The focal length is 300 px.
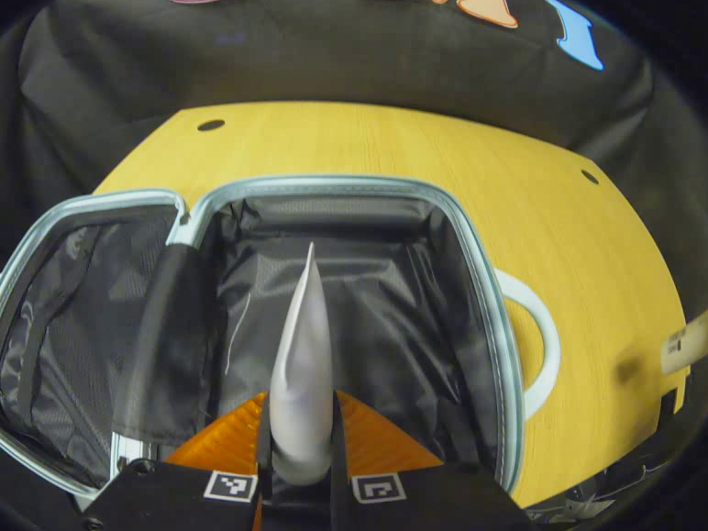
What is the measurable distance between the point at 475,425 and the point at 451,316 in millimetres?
95

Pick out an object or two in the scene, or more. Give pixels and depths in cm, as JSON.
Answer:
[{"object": "tube", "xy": [301, 376], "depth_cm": 10.0}]

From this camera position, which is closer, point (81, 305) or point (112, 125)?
point (81, 305)

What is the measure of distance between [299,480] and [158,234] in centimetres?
26.0

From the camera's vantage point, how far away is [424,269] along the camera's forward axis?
0.847 feet

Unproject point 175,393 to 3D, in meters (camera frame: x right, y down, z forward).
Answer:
(-0.110, 0.092, 0.143)

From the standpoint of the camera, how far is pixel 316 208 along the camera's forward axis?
24.7cm

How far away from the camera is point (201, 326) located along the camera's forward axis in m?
0.191

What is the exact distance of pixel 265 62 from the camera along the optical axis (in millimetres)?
439

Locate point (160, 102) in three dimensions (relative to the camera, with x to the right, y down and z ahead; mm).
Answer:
(-422, -450, 472)

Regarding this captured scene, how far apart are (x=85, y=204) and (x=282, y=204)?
0.775 feet

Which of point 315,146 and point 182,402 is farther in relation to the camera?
point 315,146

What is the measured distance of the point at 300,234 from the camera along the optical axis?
268mm

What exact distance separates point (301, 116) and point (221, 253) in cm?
41.1

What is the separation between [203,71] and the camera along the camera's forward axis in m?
0.427

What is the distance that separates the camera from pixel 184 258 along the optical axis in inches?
7.27

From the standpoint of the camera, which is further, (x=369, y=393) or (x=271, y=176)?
(x=271, y=176)

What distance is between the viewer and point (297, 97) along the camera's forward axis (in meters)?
0.531
